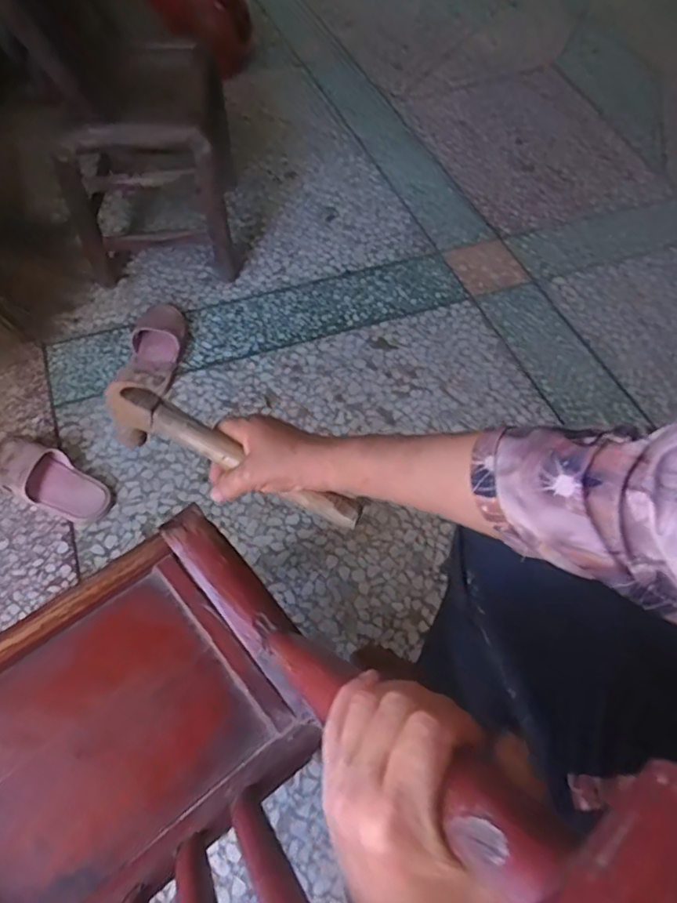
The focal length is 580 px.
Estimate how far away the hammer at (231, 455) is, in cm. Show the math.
Edges: (106, 394), (360, 514)
True span across the view ≈ 23.9 cm
Span in pixels = sqrt((360 - 106)^2 + (514 - 394)^2) = 281 px
Distance = focal length * true span / span in pixels = 580 * 23.9 / 281 = 49.3 cm
